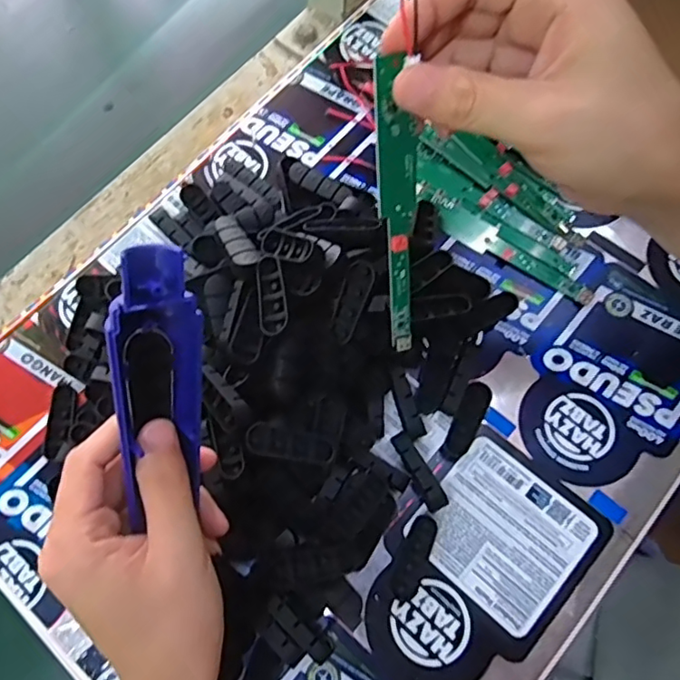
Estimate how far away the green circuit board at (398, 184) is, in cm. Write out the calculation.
Edges: (394, 53), (404, 352)
Real span ≈ 14.1 cm
Span in pixels = √((404 − 394)² + (352 − 53)²) = 299 px
Focal length ≈ 580 px
Depth = focal length × real span ÷ span in pixels = 580 × 14.1 ÷ 299 = 27.4 cm
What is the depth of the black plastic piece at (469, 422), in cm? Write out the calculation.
Edges: (483, 383), (450, 460)
Real span ≈ 5.1 cm
Span in pixels = √((483 − 450)² + (460 − 383)²) = 84 px
Depth = focal length × real span ÷ span in pixels = 580 × 5.1 ÷ 84 = 35.2 cm
